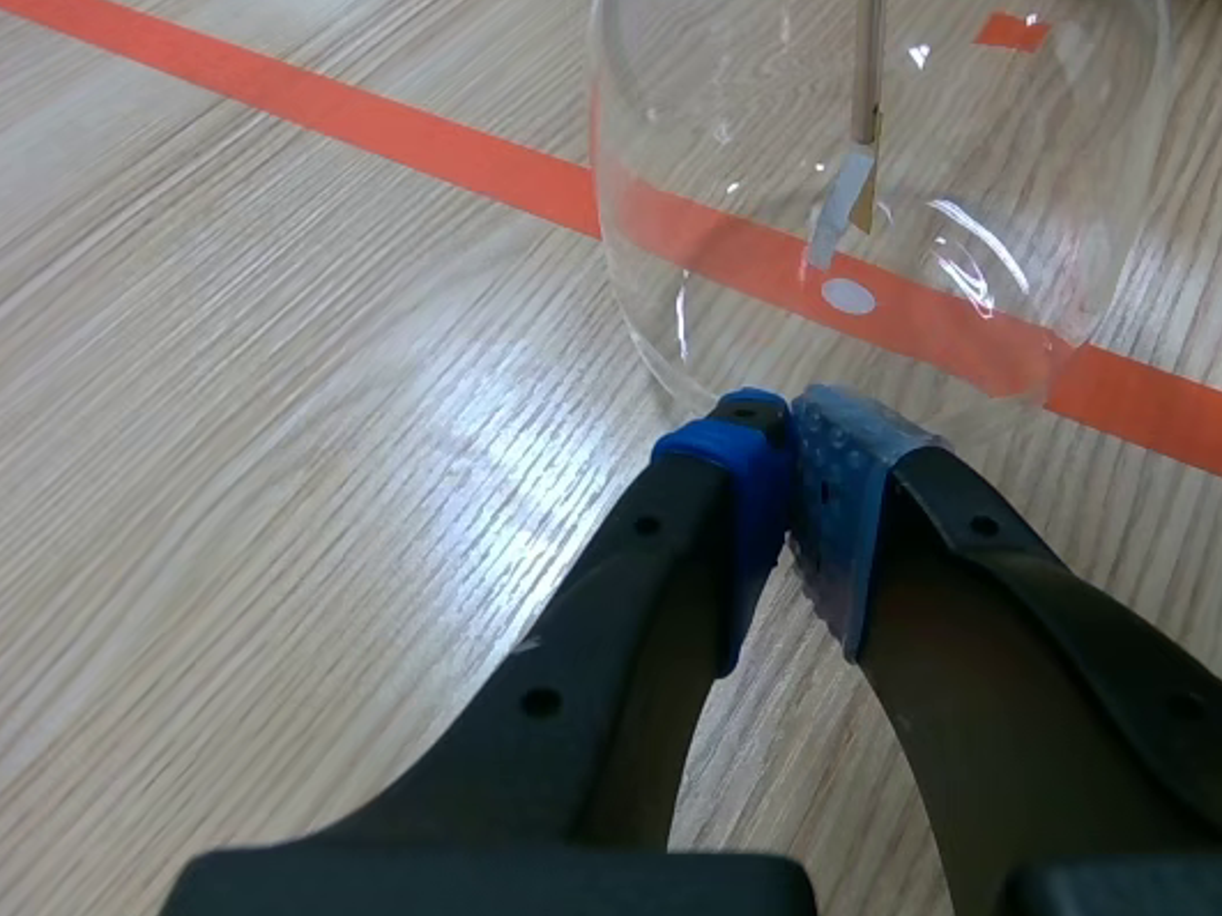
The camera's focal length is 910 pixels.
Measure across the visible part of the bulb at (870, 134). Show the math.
Actual size ≈ 14.2 cm
Opposite edges: (594, 134), (1158, 134)
Apparent size = 1158 - 594 = 564 px
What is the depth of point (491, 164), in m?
0.231
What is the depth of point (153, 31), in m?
0.283
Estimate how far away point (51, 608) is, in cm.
16.2
